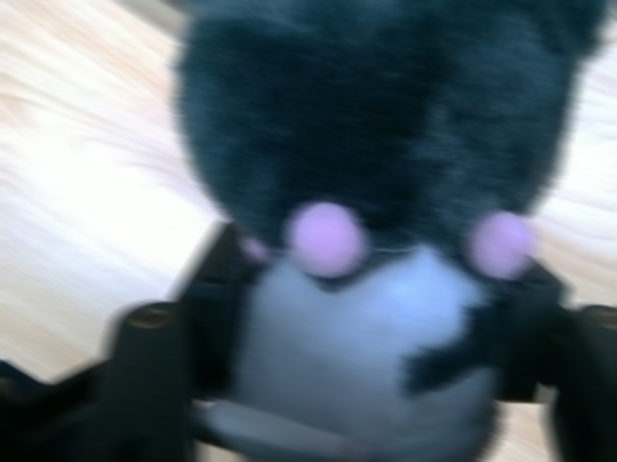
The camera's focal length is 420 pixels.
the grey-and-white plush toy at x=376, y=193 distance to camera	7 cm.
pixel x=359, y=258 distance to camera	7 cm.
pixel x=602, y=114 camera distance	22 cm.
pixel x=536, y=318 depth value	7 cm.
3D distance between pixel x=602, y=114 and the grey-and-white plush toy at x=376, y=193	22 cm.
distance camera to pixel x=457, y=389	7 cm.
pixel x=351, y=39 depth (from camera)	6 cm.
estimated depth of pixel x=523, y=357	8 cm.
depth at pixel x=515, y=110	6 cm.
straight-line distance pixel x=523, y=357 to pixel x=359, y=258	4 cm.
